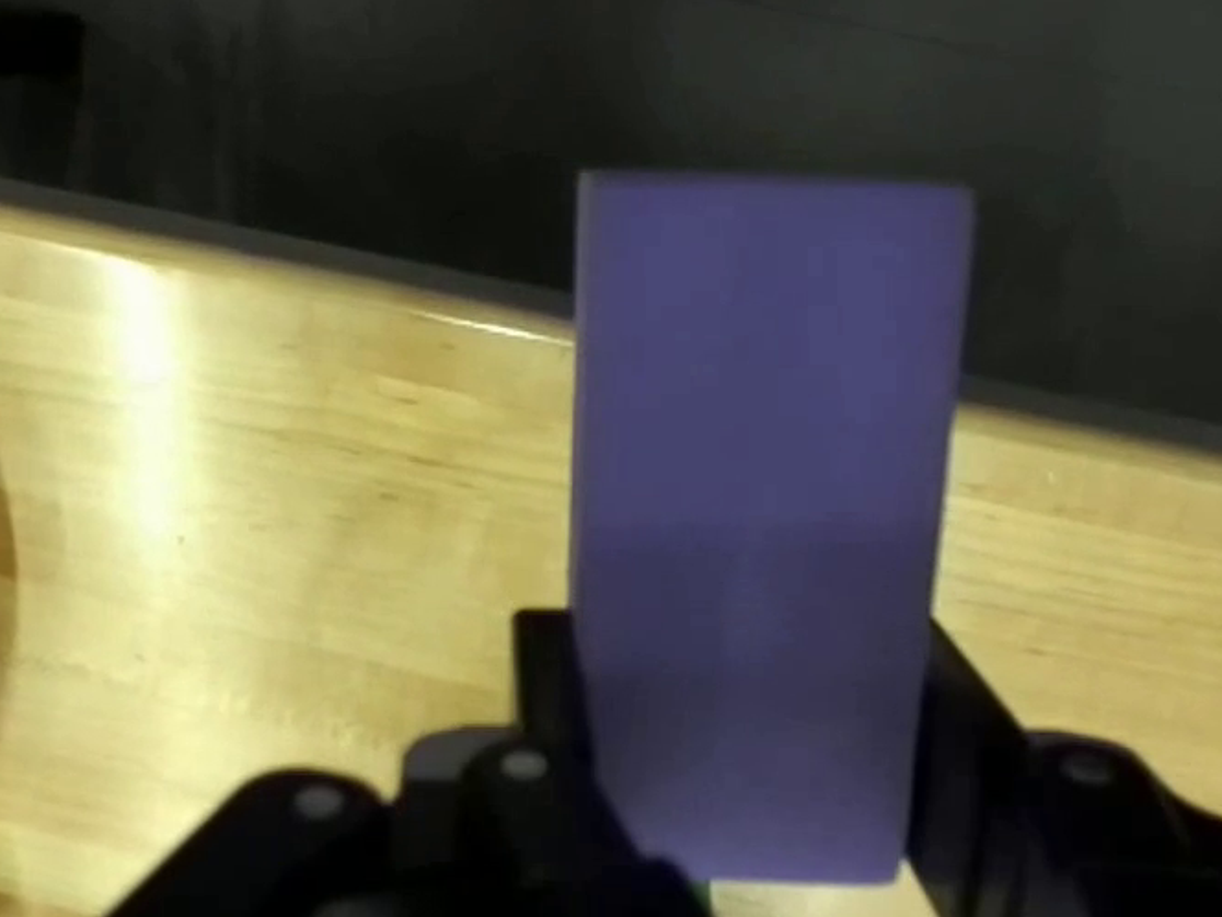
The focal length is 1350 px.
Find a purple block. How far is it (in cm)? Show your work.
Position in the image: (773, 286)
Opposite edges: (756, 877), (778, 179)
Size in the image = sqrt((778 - 756)^2 + (877 - 179)^2) = 698 px
Actual size: about 7.3 cm
Distance from the camera = focal length * actual size / size in the image = 1350 * 7.3 / 698 = 14.1 cm
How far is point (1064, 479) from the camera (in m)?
0.32
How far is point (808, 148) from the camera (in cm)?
126.7
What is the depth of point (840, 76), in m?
1.24
